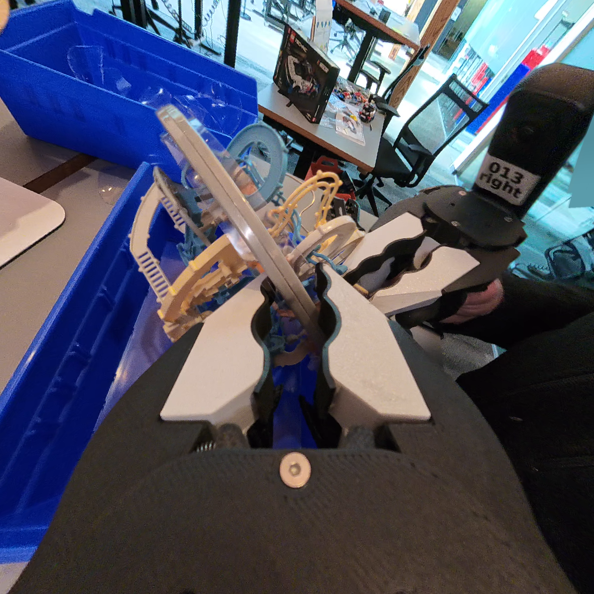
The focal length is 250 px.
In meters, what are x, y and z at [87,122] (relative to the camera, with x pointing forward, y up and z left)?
(0.312, 0.219, 0.262)

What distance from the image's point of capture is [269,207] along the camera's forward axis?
5.06 inches

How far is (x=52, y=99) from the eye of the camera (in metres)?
0.291

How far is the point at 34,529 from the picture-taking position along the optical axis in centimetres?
12.6

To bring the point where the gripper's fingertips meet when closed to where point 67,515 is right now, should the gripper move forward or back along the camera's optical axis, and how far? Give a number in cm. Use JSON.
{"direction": "back", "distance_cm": 10.5}

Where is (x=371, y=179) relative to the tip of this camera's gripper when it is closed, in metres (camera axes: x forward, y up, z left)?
(1.984, 0.991, -0.638)

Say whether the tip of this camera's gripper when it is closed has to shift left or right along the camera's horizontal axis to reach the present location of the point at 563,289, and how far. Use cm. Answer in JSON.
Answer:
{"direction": "right", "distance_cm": 31.6}

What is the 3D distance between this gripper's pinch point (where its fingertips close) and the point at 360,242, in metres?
0.064

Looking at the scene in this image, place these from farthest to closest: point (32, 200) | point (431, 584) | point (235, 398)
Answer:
point (32, 200) > point (235, 398) > point (431, 584)

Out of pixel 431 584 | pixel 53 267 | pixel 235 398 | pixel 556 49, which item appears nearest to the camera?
pixel 431 584

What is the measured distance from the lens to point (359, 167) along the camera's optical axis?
1.458m

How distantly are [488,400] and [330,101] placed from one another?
1.771 m

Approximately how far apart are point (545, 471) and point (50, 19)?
73.4 cm

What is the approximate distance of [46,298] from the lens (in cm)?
24.5

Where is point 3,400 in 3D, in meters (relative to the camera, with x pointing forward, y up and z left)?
(0.125, -0.052, 0.147)

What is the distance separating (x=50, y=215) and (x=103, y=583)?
1.252 ft

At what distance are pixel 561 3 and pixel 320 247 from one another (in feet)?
17.433

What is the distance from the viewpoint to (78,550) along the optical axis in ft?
0.131

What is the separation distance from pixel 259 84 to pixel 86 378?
3.788m

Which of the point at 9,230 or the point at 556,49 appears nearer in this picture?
the point at 9,230

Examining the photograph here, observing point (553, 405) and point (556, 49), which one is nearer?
point (553, 405)

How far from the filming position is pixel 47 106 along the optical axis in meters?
0.299

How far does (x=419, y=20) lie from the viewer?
4.937m

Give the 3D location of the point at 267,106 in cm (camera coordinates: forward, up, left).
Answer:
(133.4, 101.8, 16.0)

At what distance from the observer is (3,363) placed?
209mm

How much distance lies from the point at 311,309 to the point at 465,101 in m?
2.456

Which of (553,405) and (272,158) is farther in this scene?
(553,405)
